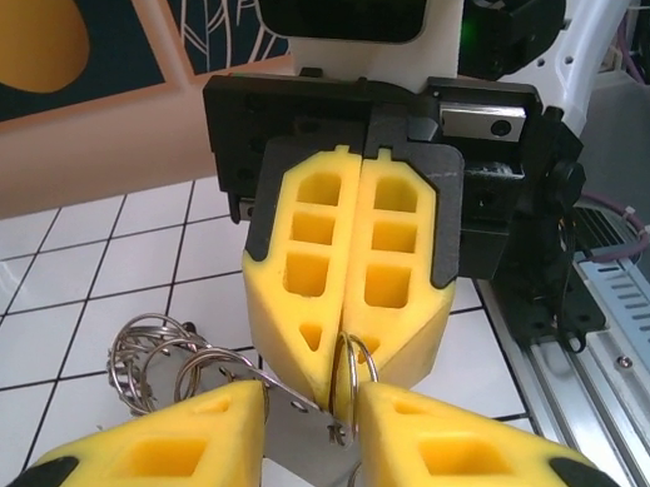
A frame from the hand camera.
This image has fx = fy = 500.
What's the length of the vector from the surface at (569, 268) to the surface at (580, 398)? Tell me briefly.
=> Approximately 106 millimeters.
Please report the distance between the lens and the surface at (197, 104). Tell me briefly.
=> Depth: 682 millimeters.
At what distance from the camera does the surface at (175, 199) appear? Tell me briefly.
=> I'd estimate 642 millimeters.
